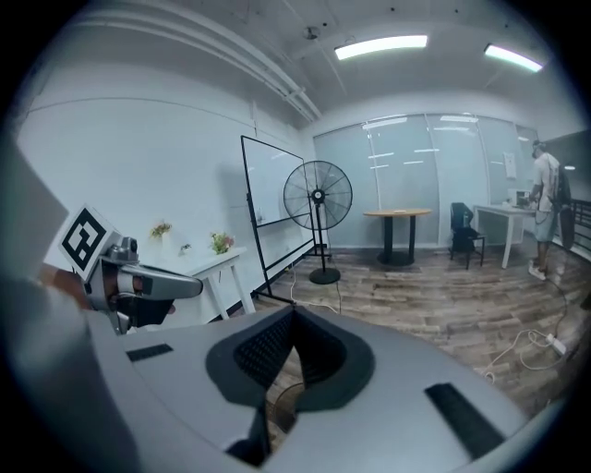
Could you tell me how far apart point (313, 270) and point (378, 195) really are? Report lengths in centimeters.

180.4cm

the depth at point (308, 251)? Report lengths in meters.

2.829m

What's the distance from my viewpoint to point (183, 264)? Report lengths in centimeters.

66.5cm

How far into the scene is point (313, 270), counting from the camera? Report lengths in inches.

82.0in

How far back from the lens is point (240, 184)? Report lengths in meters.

1.469m

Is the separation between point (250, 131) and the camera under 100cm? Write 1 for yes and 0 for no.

0

